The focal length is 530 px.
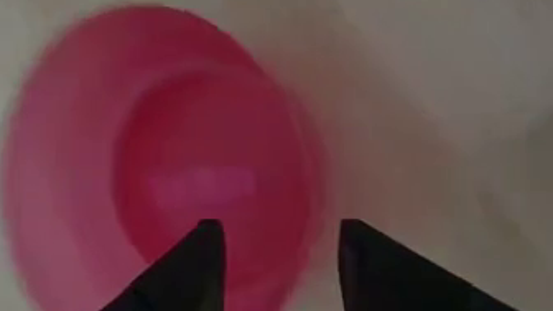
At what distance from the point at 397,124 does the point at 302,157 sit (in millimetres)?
34

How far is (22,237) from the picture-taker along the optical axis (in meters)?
0.195

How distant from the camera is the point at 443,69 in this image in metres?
0.172

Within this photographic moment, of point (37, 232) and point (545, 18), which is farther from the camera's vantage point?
point (37, 232)

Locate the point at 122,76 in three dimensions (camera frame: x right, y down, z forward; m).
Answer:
(-0.060, -0.031, 0.203)

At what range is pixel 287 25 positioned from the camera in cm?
19.2

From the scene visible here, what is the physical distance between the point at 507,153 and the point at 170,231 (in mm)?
128

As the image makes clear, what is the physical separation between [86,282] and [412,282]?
0.158m

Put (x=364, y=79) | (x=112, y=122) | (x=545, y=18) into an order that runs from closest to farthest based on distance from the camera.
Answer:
1. (x=545, y=18)
2. (x=364, y=79)
3. (x=112, y=122)

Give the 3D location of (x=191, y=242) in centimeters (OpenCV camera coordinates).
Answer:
(-1.5, 1.5, 9.3)

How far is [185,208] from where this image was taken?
0.213m

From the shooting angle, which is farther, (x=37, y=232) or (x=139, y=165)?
(x=139, y=165)

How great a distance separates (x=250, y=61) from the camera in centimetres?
19.7

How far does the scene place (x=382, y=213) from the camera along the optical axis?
0.601 feet

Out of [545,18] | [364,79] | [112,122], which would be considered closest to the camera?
[545,18]

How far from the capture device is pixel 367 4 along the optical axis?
18.0 cm

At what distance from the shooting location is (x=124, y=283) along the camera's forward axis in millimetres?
210

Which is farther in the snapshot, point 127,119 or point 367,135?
point 127,119

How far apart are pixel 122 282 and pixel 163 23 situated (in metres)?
0.103

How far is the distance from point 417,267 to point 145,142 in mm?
156

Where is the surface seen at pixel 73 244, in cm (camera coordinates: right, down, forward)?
(-8.1, 3.5, 20.7)

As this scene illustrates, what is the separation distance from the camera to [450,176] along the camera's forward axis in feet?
0.569

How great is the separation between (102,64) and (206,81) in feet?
0.128
